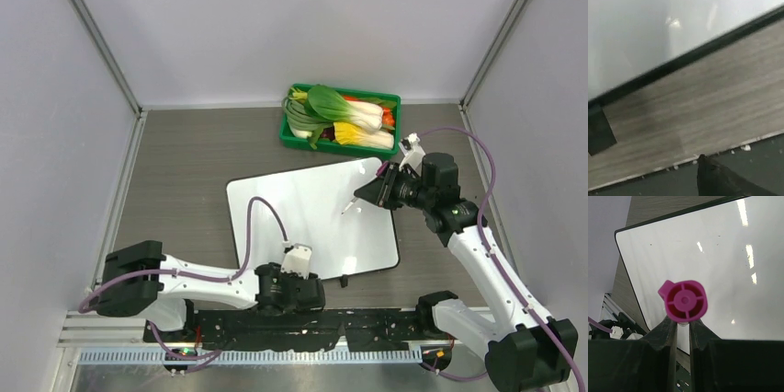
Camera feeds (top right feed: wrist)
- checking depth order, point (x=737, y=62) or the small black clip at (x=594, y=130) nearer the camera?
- The small black clip at (x=594, y=130).
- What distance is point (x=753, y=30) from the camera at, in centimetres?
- ~13.1 centimetres.
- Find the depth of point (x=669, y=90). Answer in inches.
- ~6.3 inches.
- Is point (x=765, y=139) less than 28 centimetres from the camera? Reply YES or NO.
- YES.
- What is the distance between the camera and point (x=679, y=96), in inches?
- ~6.4 inches.
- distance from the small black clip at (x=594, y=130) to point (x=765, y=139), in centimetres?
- ~8.8 centimetres.
